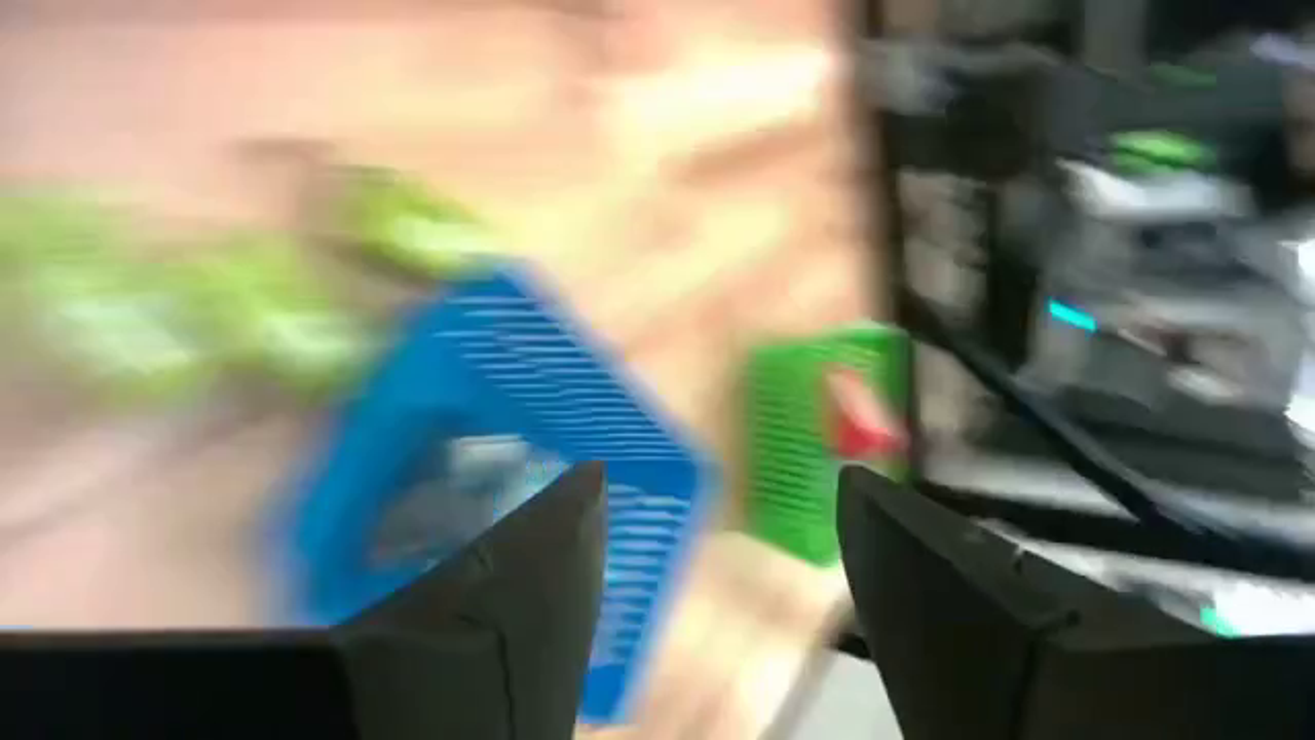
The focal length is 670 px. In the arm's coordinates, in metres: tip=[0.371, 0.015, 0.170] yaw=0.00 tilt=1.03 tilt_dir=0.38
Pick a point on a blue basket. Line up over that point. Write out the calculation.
Blue basket: pixel (496, 368)
Going straight down, the gripper lands at: (188, 429)
Error right in the image ≈ 0.100 m
Error up in the image ≈ 0.019 m
Image right, in the arm's axes = (cos(yaw), sin(yaw)) = (cos(0.00), sin(0.00)) = (1.000, 0.000)
Image up, in the arm's axes = (-sin(yaw), cos(yaw)) = (0.000, 1.000)
Move = error right × image right + error up × image up = 0.100 × (1.000, 0.000) + 0.019 × (0.000, 1.000) = (0.100, 0.019) m
New position = tip + move = (0.371, 0.015) + (0.100, 0.019) = (0.471, 0.034) m
Length of the move = √(0.100² + 0.019²) = 0.102 m
Lined up to begin with (within 0.02 m)? 0.102 ≥ 0.02, so no
